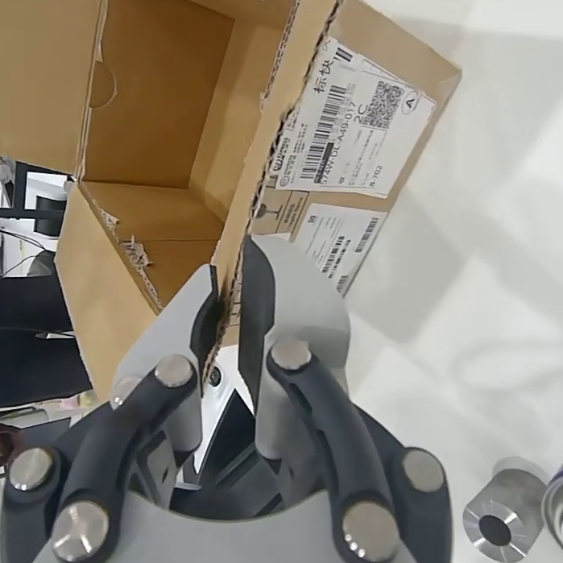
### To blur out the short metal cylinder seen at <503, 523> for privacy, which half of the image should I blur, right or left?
right

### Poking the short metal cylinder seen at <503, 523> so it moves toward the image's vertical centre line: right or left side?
right

